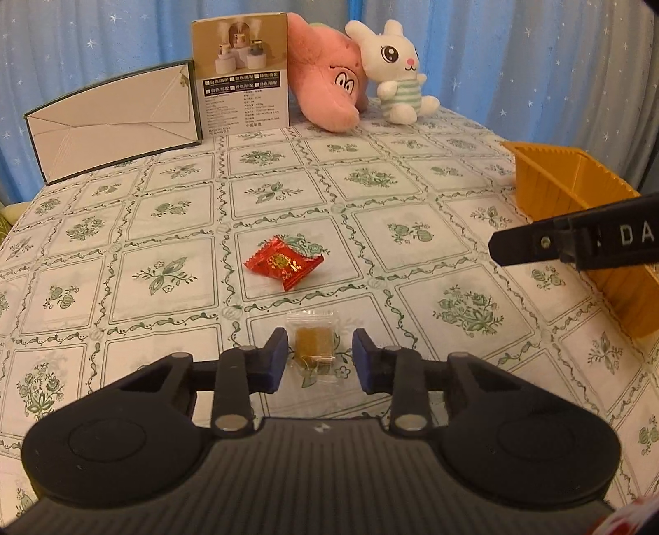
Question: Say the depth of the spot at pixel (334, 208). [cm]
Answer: 27

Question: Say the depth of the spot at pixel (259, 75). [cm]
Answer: 37

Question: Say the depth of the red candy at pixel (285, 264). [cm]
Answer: 20

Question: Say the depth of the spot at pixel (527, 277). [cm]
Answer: 21

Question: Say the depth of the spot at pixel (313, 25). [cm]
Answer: 39

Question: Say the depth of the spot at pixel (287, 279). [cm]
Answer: 19

